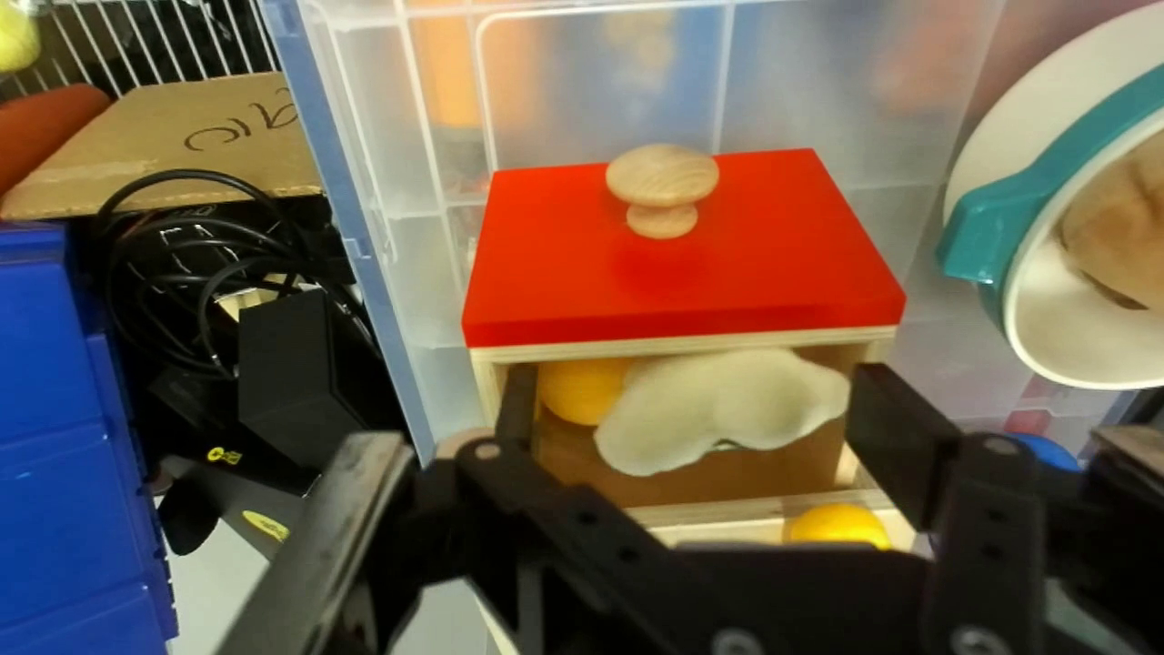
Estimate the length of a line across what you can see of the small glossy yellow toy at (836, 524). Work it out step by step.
True size ≈ 2.5 cm
Edge pixels: (791, 521), (883, 528)
Size in the image = √((883 − 791)² + (528 − 521)²) = 92 px
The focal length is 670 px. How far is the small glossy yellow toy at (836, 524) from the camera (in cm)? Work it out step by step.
Distance = focal length × true size / size in the image = 670 × 2.5 / 92 = 18.2 cm
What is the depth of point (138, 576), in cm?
43.6
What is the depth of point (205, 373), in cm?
47.8
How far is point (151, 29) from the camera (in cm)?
57.6
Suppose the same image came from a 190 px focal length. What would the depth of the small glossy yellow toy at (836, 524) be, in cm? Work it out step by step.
Distance = focal length × true size / size in the image = 190 × 2.5 / 92 = 5.2 cm
